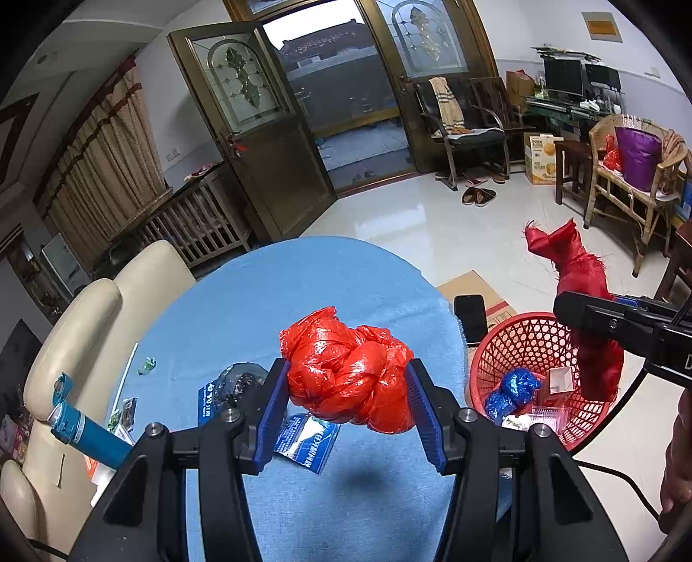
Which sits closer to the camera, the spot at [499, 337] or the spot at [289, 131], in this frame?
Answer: The spot at [499, 337].
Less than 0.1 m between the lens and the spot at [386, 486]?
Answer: Nope.
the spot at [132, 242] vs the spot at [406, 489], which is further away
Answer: The spot at [132, 242].
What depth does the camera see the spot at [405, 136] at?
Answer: 2.31 m.
